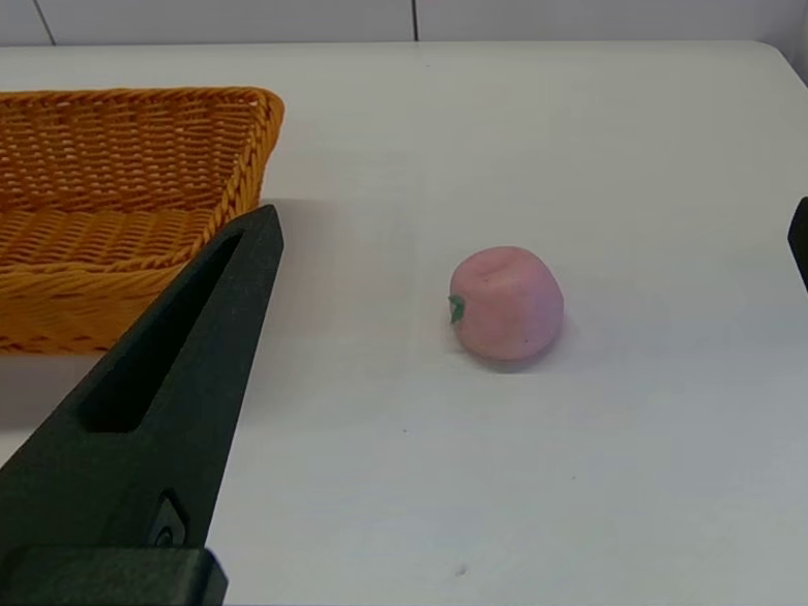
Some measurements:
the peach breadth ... 5.7 cm
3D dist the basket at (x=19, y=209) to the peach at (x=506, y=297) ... 36.4 cm
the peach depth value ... 32.6 cm
